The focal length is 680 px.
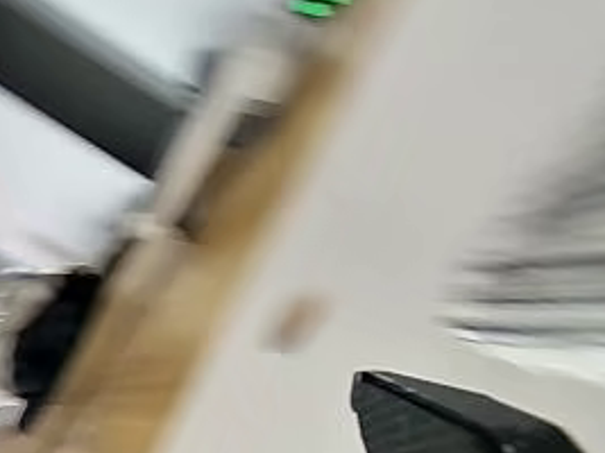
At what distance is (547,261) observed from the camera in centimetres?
27.3

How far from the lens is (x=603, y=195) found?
10.77 inches

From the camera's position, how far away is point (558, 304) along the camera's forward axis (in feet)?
0.84

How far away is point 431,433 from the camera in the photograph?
0.08 metres

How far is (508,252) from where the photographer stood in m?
0.29

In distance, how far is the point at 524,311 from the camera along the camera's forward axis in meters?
0.27
